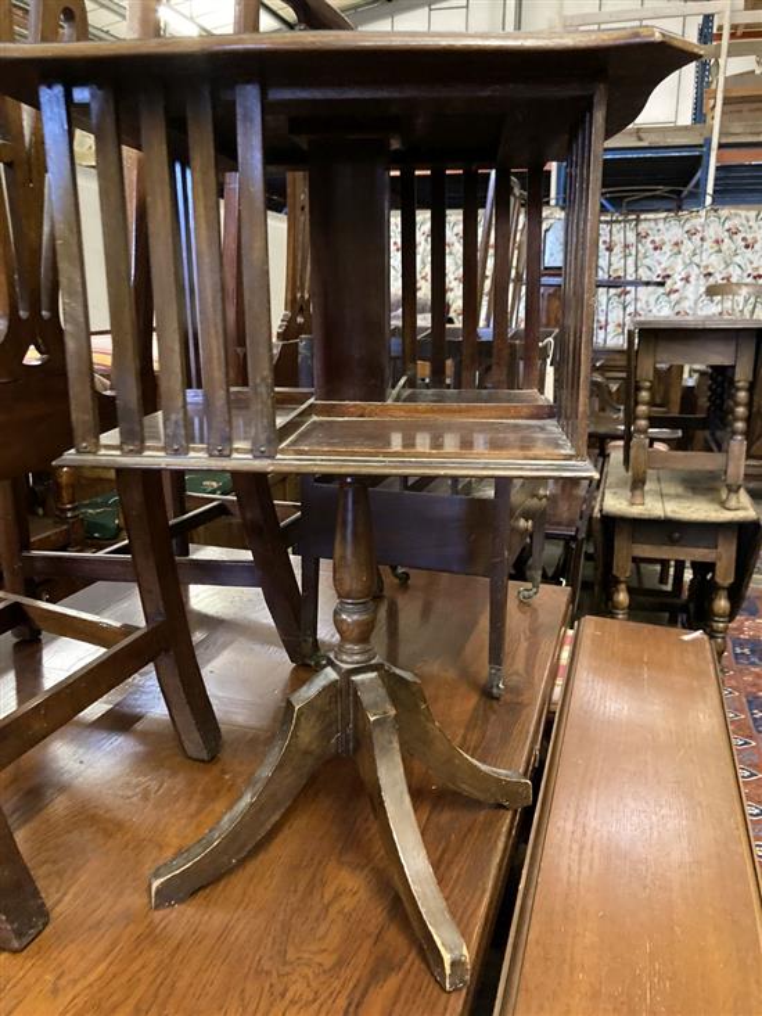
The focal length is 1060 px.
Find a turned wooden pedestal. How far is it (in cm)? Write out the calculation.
Location: (363, 733)
Edges: (355, 480), (438, 979)
Apparent span = √((438 - 355)² + (979 - 480)²) = 506 px
Real span ≈ 42.0 cm
Distance = focal length × real span / apparent span = 1060 × 42.0 / 506 = 88.0 cm
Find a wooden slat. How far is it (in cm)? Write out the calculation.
Location: (255, 266)
Edges: (247, 86), (263, 455)
Apparent span = √((263 - 247)² + (455 - 86)²) = 369 px
Real span ≈ 25.1 cm
Distance = focal length × real span / apparent span = 1060 × 25.1 / 369 = 72.1 cm
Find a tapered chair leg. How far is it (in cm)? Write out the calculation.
Location: (406, 833)
Edges: (356, 678), (453, 988)
Apparent span = √((453 - 356)² + (988 - 678)²) = 325 px
Real span ≈ 25.5 cm
Distance = focal length × real span / apparent span = 1060 × 25.5 / 325 = 83.2 cm
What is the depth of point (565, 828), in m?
0.962
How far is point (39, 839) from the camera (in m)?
0.920
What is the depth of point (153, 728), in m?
1.101
